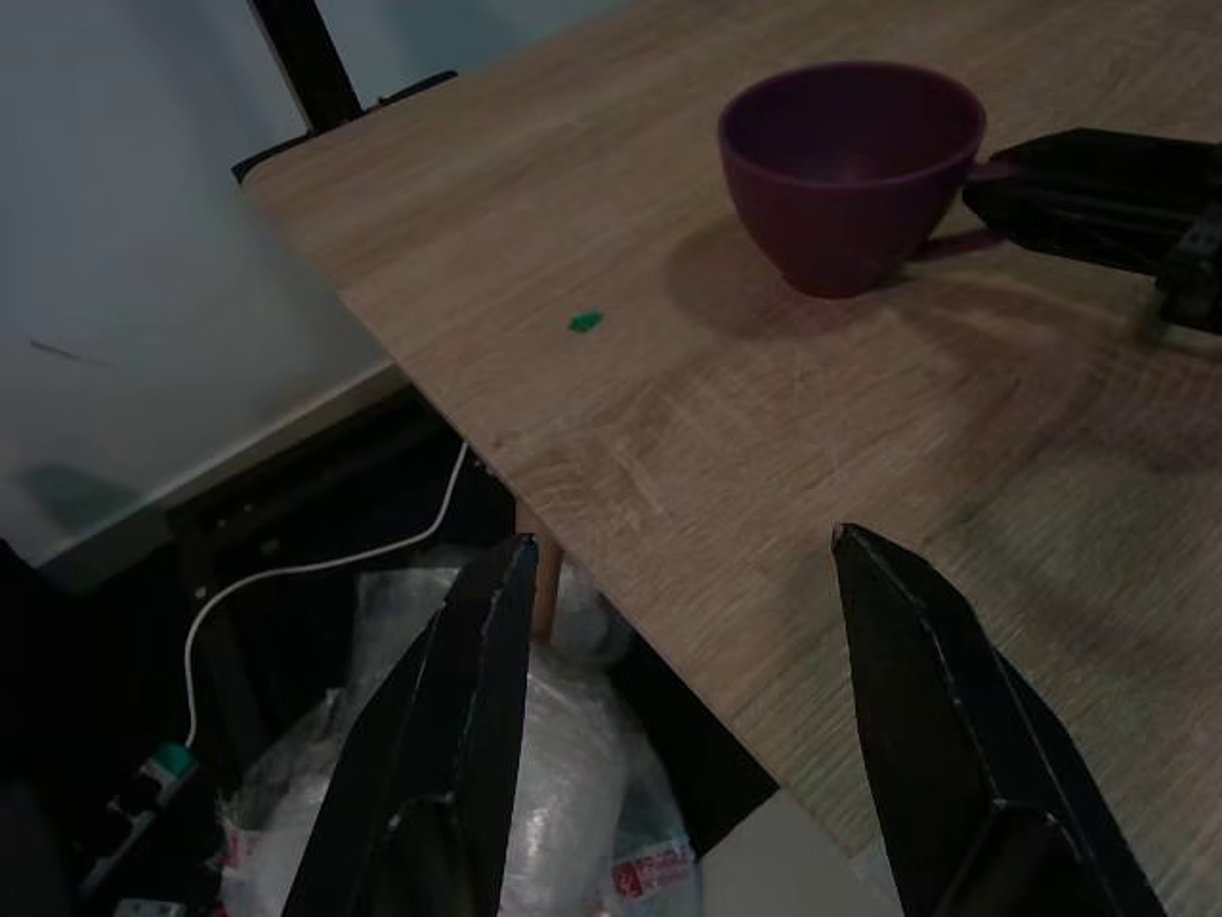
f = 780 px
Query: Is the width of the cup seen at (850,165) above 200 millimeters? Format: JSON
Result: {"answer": false}
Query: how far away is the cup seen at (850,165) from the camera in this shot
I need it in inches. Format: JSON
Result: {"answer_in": 13.5}
